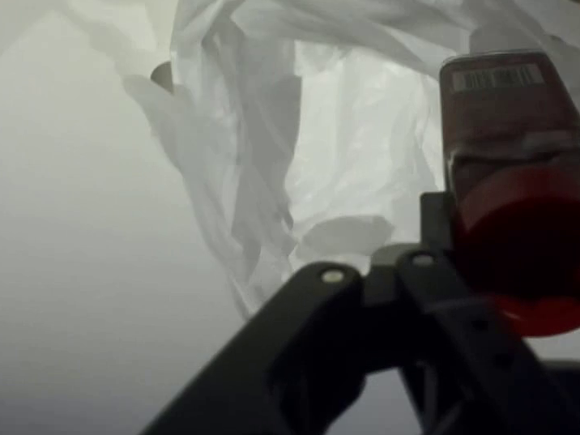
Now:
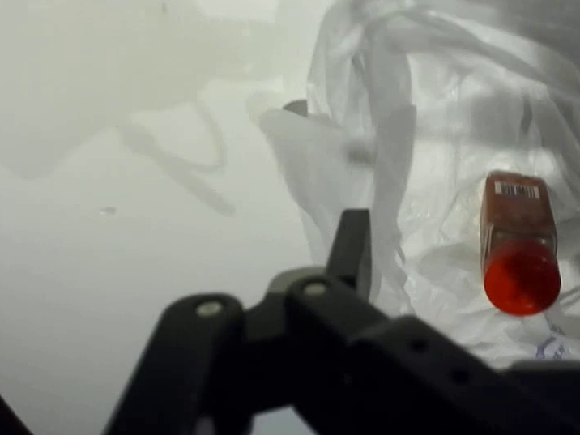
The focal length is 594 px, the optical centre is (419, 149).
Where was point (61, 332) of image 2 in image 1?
out of view
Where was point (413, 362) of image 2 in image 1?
on the gripper
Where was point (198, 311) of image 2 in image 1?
on the gripper
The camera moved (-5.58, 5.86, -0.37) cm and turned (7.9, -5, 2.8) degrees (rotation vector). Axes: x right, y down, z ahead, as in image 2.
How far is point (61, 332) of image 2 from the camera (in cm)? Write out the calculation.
Match in image 1: out of view, so can't triangulate
Depth ≈ 54.3 cm
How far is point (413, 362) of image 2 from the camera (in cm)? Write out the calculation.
Match in image 1: it moves with the camera, so can't triangulate
Depth ≈ 8.8 cm
